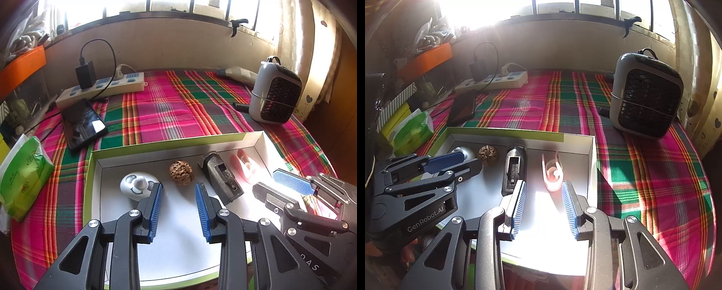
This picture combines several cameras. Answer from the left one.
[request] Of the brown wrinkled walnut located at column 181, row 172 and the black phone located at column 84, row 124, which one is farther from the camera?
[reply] the black phone
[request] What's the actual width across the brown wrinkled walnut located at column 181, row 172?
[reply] about 2.6 centimeters
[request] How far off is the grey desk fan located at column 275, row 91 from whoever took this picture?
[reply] about 19.1 centimeters
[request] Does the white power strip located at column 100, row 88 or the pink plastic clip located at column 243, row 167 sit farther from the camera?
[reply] the white power strip
